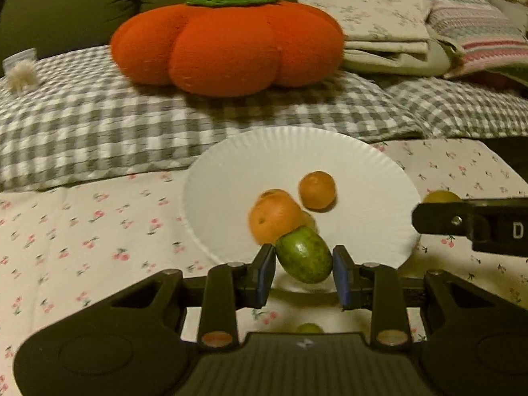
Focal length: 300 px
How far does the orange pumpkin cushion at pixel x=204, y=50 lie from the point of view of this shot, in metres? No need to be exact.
About 0.29 m.
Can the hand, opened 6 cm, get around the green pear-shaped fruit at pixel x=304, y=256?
Yes.
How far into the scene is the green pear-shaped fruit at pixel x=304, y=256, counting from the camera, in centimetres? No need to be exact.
About 15 cm.
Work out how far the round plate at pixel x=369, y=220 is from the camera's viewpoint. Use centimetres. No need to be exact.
About 27 cm.
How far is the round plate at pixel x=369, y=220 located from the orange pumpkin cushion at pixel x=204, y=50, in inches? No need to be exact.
About 10 in.
